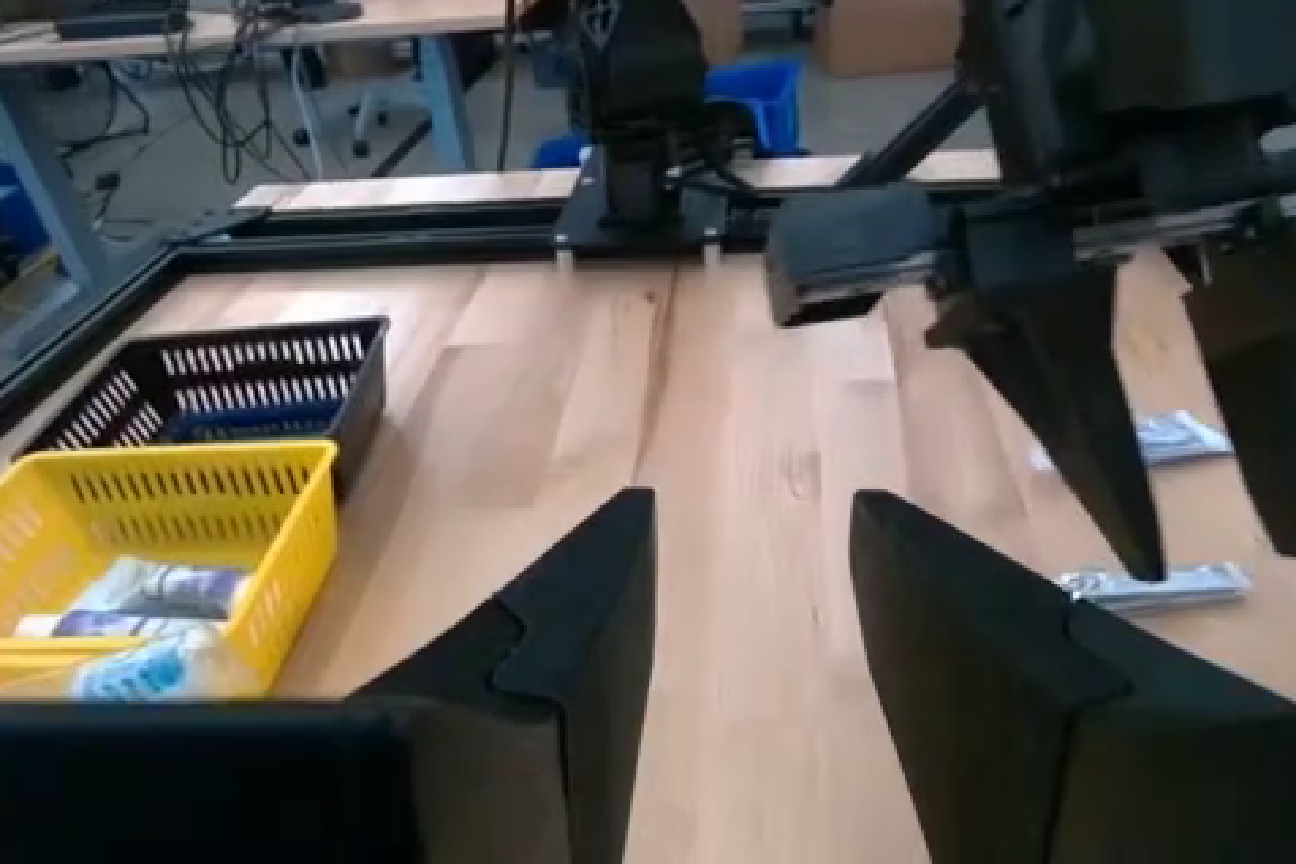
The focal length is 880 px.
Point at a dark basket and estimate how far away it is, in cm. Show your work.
Pixel: (256, 384)
Endpoints: (99, 372), (382, 408)
Size in the image = sqrt((382 - 99)^2 + (408 - 372)^2) = 285 px
Physical size: about 15.9 cm
Distance from the camera = focal length * physical size / size in the image = 880 * 15.9 / 285 = 49.1 cm
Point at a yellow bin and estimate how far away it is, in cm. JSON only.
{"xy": [186, 506], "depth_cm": 40.9}
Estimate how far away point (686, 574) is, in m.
0.386
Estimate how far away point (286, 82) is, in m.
3.886
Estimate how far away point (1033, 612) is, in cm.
7.1
